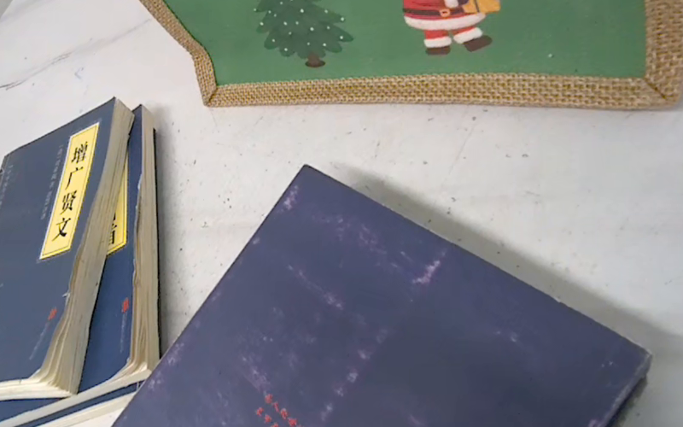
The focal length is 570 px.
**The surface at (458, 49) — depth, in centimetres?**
28.7 centimetres.

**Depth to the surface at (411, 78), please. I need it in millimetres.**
310 millimetres.

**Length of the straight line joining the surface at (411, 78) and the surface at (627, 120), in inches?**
3.7 inches.

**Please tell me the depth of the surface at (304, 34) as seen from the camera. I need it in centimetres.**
32.0 centimetres.

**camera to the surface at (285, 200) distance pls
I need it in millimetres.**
272 millimetres.

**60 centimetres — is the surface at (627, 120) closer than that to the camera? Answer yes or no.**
Yes.

